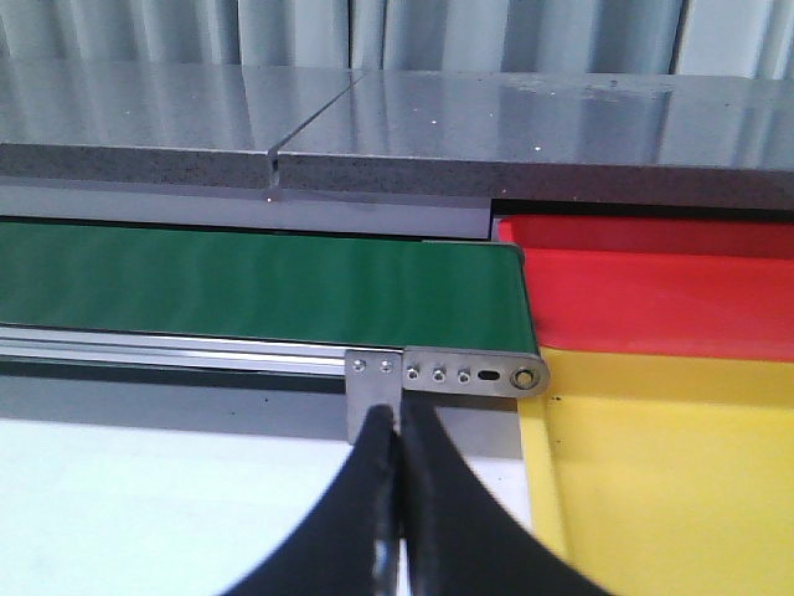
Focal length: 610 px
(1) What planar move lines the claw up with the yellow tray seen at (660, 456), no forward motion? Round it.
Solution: 0.15 m right, then 0.15 m down
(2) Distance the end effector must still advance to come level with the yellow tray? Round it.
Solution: Around 0.21 m
